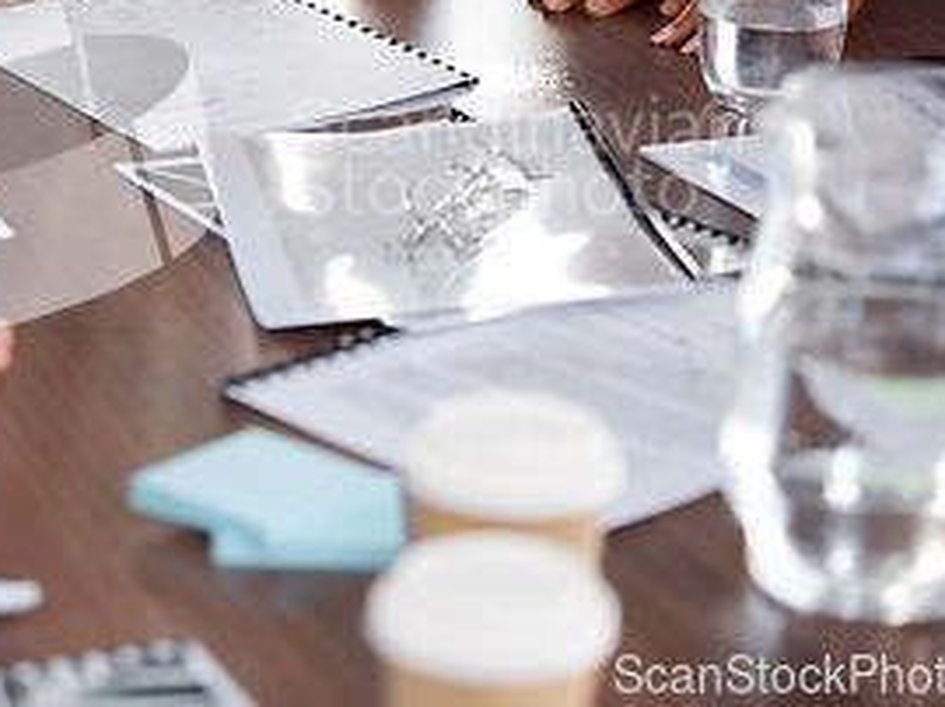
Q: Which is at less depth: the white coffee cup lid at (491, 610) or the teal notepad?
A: white coffee cup lid
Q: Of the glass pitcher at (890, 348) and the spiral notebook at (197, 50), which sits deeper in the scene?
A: spiral notebook
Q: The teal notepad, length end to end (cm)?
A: 11.2
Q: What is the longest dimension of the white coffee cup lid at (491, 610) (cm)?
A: 8.4
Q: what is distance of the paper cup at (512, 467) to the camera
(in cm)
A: 110.4
